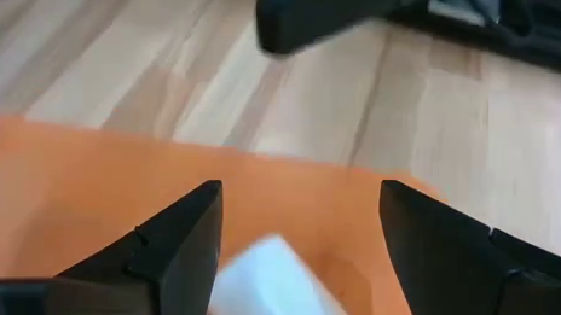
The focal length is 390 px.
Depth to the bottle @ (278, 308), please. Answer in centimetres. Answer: 14.2 centimetres from the camera.
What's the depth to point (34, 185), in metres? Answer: The camera is 0.200 metres from point (34, 185).
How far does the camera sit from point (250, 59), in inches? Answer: Close to 10.4 inches.
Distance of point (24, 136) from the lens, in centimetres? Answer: Around 21.4 centimetres.
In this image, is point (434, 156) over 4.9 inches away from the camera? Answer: yes
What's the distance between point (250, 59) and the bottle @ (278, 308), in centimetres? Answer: Somewhere around 17.1 centimetres.
